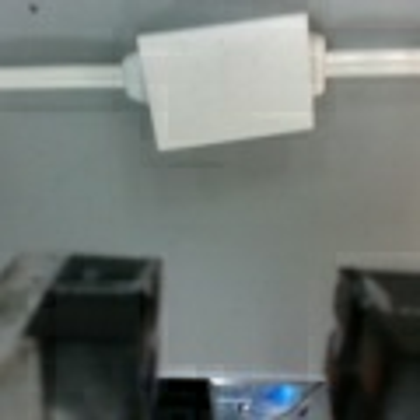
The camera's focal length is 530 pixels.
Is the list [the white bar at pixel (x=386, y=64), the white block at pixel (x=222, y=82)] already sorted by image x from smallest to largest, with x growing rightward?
No

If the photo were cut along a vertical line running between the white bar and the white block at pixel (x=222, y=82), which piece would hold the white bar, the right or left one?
Right

